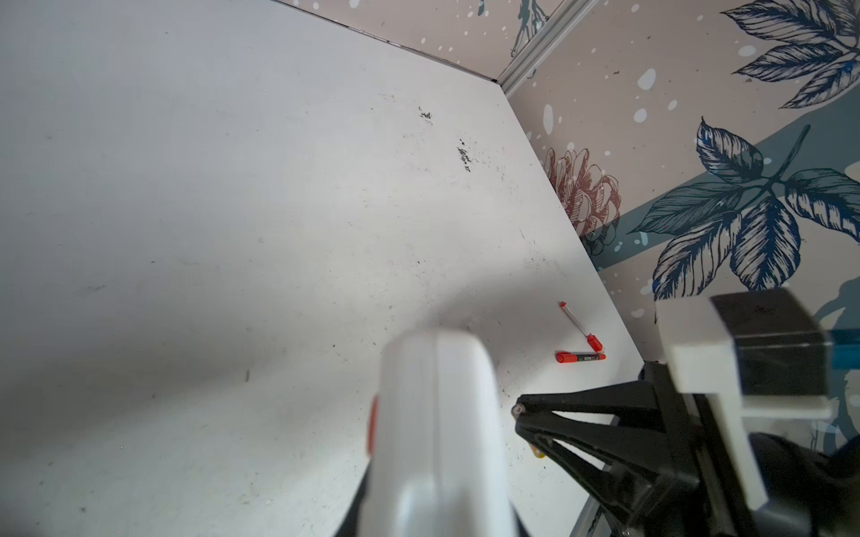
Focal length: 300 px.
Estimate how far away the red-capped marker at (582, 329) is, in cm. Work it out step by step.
Actual size ≈ 10.7 cm
Opposite edges: (560, 301), (600, 351)
Apparent size = sqrt((600 - 560)^2 + (351 - 301)^2) = 64 px
Depth = focal length * actual size / apparent size = 300 * 10.7 / 64 = 50.2 cm
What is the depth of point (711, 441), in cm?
15.7
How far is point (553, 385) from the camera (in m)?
0.428
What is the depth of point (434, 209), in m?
0.424
